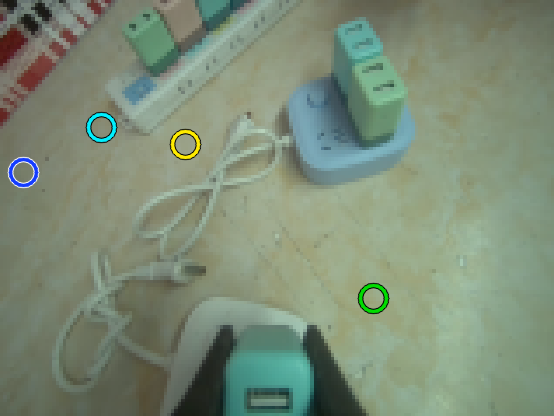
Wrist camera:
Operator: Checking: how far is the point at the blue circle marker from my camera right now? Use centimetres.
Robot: 29.1 centimetres.
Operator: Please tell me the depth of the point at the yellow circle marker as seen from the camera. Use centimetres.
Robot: 26.5 centimetres.
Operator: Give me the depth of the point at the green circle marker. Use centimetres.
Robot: 18.1 centimetres.
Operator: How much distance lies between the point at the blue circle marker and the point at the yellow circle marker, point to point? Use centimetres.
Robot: 23.0 centimetres.
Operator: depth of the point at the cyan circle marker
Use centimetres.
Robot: 29.8 centimetres.
